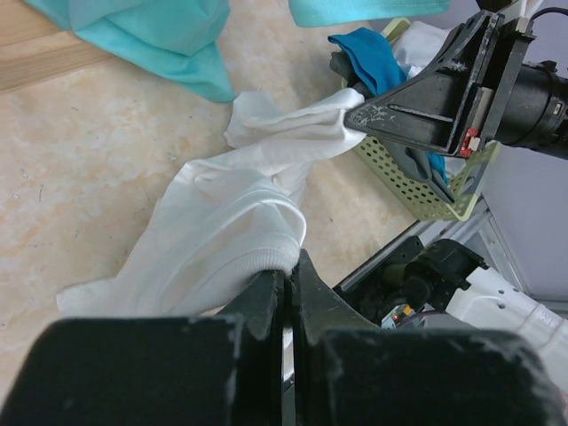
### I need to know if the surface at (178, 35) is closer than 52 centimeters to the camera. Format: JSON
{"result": true}

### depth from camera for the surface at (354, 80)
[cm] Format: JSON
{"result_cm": 46.9}

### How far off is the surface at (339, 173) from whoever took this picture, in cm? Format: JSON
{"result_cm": 55.4}

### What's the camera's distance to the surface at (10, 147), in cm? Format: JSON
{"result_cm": 36.3}

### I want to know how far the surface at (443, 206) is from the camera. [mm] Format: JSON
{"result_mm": 542}

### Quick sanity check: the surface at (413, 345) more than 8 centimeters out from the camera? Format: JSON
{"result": false}

